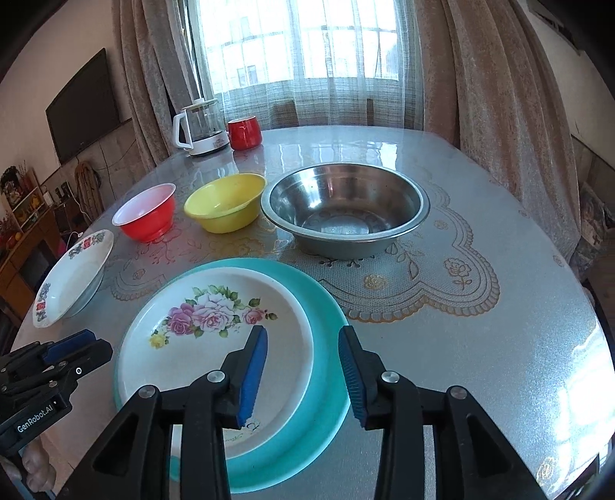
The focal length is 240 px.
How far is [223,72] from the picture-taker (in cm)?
79.2

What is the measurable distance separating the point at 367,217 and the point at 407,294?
0.118 metres

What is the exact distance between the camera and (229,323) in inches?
7.00

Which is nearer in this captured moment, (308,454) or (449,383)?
(308,454)

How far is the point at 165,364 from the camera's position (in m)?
0.155

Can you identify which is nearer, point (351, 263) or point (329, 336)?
point (329, 336)

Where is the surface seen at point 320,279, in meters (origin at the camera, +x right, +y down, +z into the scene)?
(0.017, 0.010, 0.220)

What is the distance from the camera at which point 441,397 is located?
2.42 inches

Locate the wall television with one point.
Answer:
[83, 104]

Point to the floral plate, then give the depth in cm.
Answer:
[215, 335], 17.4 cm

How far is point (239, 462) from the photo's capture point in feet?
0.359

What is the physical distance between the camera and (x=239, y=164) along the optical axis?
48.6 centimetres

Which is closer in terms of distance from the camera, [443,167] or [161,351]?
[161,351]

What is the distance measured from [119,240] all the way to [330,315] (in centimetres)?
38.7

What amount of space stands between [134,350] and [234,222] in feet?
0.593

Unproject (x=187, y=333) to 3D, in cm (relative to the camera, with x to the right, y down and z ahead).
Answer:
(-9.5, 5.3, 17.5)

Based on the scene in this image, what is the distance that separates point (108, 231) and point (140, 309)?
17.9 cm

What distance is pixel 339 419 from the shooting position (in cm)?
12.0

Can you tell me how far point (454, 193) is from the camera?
0.323 metres
